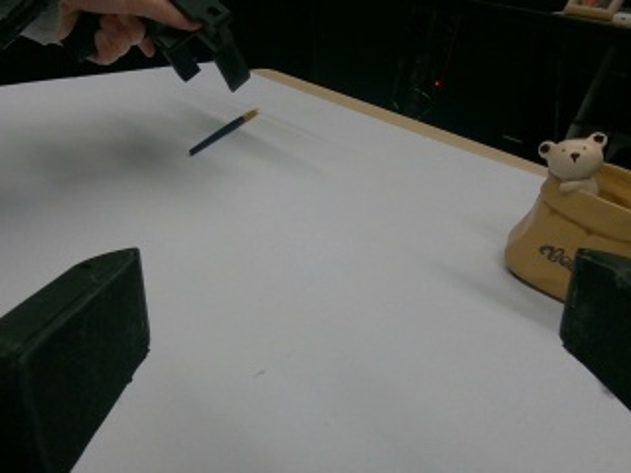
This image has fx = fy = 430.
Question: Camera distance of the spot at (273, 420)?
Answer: 19.8 cm

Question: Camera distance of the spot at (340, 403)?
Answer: 20.9 cm

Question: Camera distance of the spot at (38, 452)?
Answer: 5.6 cm

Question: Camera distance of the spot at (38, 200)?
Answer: 32.8 cm

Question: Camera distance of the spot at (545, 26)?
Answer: 101.0 cm

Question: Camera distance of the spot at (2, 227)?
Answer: 29.7 cm

